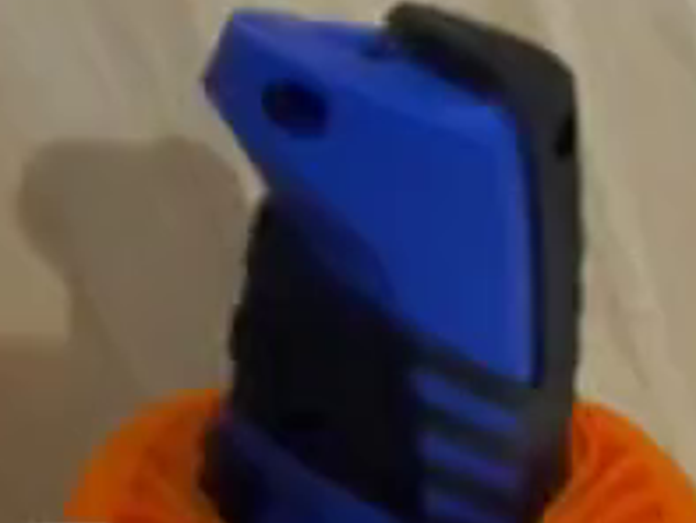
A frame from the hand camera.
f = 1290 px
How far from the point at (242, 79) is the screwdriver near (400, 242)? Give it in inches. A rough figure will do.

About 1 in, straight-line.

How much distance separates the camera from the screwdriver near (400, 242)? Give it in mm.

Its depth is about 156 mm.

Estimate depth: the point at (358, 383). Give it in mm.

It's about 159 mm away.

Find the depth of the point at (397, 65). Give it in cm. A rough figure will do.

The depth is 16 cm.

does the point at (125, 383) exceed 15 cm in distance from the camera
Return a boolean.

true

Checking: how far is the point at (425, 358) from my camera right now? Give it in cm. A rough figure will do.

Approximately 16 cm.

